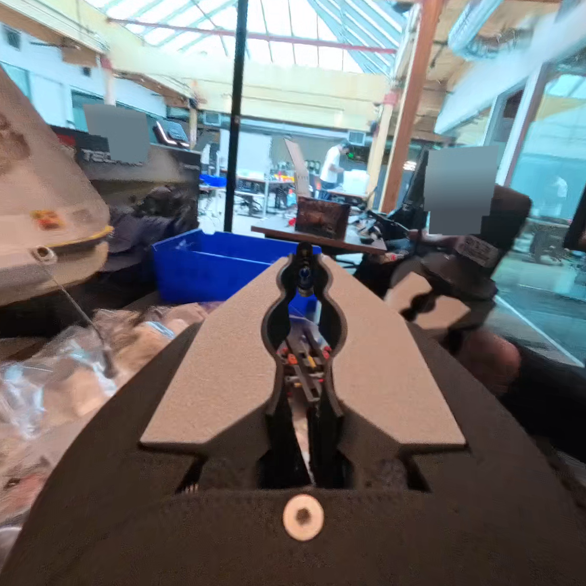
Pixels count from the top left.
Which is closer: the blue bin at (212, 269), the spot at pixel (552, 570)?
the spot at pixel (552, 570)
Give me the direct distance from the spot at pixel (522, 282) to the blue pin at (304, 276). I need it in centimetres.
approx. 475.4 cm
I'd like the distance from the camera to the spot at pixel (404, 124). I need it in centimetres.
approx. 364.8 cm
Which of the blue pin at (304, 276) and the spot at pixel (314, 224) is at the front, depth-wise?
the blue pin at (304, 276)
Check whether the distance from the camera to the spot at pixel (522, 282) is below 300 cm. True or false?
false
Is the spot at pixel (34, 337) nearer to the point the photo was taken from than the spot at pixel (321, 19)? True or false?
true
The spot at pixel (404, 124) to the blue bin at (212, 269), how far, in centimetres?
approx. 389.0 cm
